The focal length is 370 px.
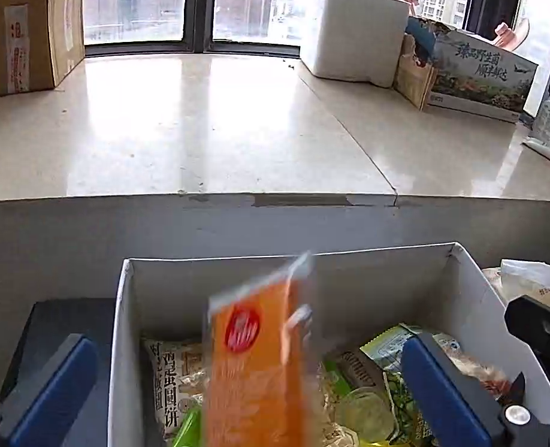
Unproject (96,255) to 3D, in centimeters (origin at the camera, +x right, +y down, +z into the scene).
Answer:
(-16.7, 3.0, 31.7)

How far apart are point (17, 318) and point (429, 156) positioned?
545mm

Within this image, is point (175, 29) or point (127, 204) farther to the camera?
point (175, 29)

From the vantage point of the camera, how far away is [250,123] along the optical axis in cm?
43.5

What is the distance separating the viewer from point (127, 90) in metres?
0.495

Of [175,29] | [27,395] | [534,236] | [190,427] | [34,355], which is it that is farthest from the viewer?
[175,29]

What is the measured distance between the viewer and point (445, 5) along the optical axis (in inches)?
30.51

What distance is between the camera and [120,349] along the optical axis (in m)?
0.203

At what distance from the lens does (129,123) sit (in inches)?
15.81

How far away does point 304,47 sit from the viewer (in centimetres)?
69.9

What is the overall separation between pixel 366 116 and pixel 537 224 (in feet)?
0.979

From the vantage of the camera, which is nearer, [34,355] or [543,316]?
[543,316]

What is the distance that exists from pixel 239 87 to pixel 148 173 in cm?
28.7

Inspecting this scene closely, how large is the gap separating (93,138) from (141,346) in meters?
0.233

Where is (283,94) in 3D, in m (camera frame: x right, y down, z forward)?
(0.014, -0.195, 0.536)

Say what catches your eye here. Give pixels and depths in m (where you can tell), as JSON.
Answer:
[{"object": "orange cake packet", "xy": [254, 420]}, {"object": "stone windowsill", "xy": [200, 139], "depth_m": 0.384}, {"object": "white foam box", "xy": [356, 34], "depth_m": 0.591}, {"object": "printed carton", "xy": [479, 76], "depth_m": 0.605}]

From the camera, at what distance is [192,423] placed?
0.660ft

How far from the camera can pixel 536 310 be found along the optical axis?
12.7 cm
